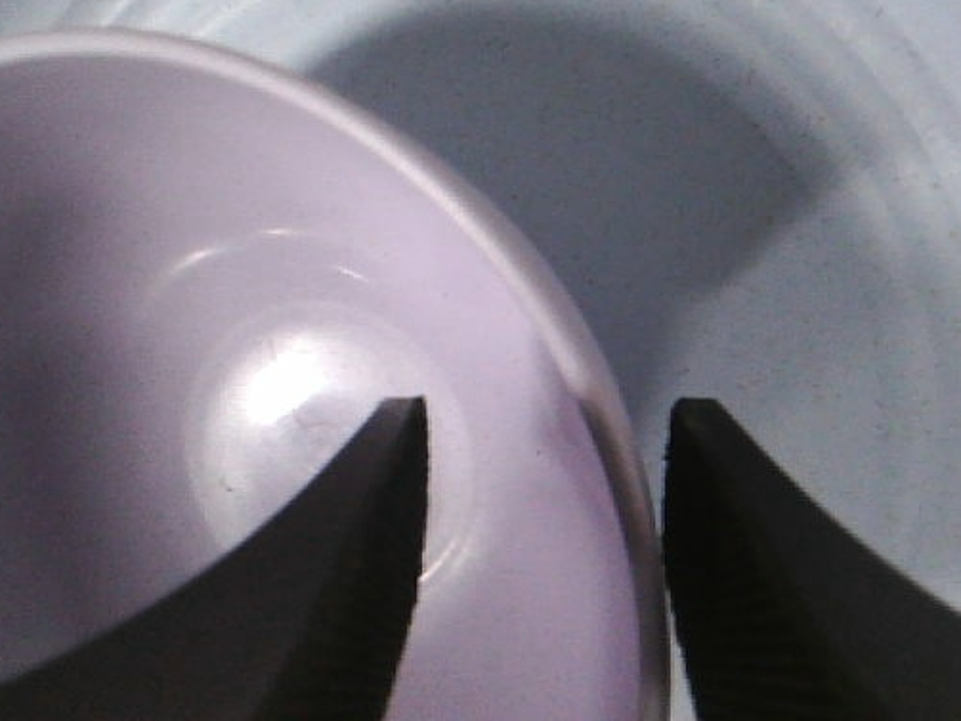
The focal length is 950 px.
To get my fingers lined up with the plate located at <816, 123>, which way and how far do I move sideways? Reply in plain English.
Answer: Around 3.6 cm right.
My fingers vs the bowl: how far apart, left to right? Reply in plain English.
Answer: 5.2 cm left.
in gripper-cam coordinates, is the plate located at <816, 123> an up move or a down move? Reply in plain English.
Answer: It's up.
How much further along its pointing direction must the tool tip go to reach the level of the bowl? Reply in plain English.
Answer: Around 3.1 cm to go.
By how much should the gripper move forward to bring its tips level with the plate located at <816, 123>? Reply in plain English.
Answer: The plate located at <816, 123> is 2.7 cm ahead.
